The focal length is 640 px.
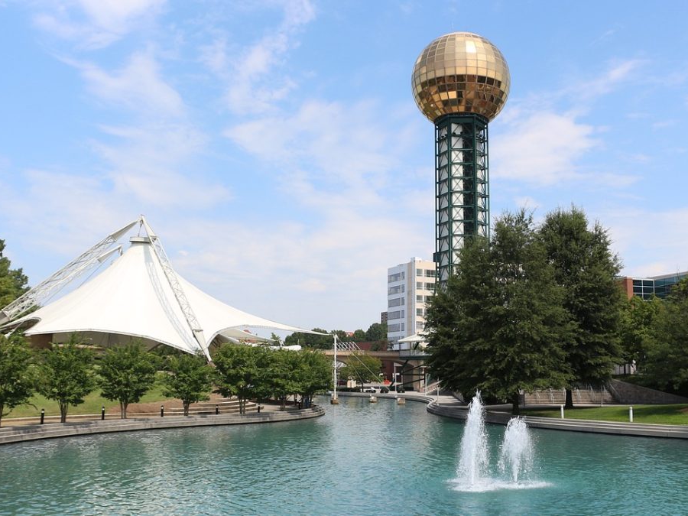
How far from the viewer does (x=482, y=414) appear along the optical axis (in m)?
48.5

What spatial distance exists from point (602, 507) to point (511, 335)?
2578 centimetres

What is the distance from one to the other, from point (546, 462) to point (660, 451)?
24.5ft

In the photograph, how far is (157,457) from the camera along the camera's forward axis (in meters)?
31.6

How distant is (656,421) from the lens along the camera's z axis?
40.9 metres

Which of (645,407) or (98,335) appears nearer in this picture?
(645,407)

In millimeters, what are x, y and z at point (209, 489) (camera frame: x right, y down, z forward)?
(-4983, 8600, 24063)

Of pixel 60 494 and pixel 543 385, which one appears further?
pixel 543 385

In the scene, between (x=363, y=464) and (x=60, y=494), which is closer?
(x=60, y=494)

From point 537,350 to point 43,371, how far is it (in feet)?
109

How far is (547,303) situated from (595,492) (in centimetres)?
2508

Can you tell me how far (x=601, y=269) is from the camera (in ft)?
163

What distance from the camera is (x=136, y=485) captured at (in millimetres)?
24745

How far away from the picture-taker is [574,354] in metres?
49.7

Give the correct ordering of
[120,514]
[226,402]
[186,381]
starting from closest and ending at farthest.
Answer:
[120,514] → [186,381] → [226,402]

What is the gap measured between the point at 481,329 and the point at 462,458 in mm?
18671

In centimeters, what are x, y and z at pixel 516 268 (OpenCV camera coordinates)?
(1360, 85, 4970)

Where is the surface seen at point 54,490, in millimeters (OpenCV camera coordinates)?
(-10423, 8402, 23752)

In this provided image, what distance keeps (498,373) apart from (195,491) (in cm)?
2848

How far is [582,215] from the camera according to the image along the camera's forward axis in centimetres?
5176

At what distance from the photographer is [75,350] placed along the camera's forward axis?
43669mm

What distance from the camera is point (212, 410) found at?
5451 centimetres

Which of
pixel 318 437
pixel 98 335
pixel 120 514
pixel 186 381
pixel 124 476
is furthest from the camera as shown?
pixel 98 335
